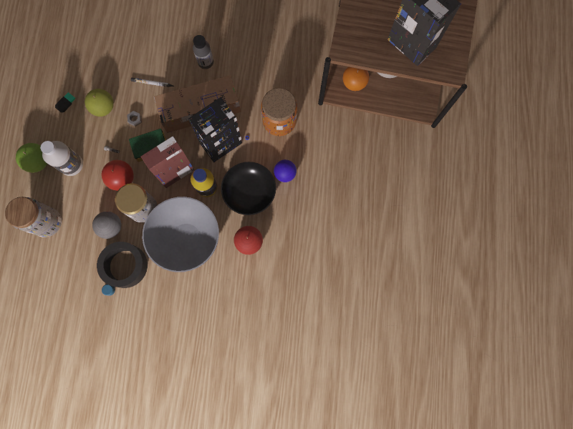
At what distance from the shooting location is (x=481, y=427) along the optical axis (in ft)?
3.916

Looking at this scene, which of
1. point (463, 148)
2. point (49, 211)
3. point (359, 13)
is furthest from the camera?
point (463, 148)

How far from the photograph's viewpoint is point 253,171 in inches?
51.15

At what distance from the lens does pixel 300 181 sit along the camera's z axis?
1307 mm

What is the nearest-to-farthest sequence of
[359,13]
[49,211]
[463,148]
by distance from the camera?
1. [359,13]
2. [49,211]
3. [463,148]

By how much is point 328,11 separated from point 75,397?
1.176 meters

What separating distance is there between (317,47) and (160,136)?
0.482m

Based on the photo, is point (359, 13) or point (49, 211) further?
point (49, 211)

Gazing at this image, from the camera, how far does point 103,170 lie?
124.8cm

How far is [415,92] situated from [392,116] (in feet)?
0.289

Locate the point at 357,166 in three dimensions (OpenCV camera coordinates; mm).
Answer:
(183, -122, 1316)

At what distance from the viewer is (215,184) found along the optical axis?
50.19 inches

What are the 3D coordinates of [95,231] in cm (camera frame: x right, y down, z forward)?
(-45.5, 4.0, 122.6)

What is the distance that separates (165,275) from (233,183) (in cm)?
28.2

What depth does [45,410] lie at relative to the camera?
1.196 meters

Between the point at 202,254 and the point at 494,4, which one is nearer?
the point at 202,254

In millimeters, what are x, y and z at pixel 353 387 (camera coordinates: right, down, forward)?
(158, 409, 1209)

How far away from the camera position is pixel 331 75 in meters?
1.352

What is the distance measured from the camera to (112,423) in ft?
3.907

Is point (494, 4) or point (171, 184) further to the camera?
point (494, 4)

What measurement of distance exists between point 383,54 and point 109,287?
2.731 feet

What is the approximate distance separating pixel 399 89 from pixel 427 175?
23.9cm

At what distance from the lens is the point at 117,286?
120.5 cm
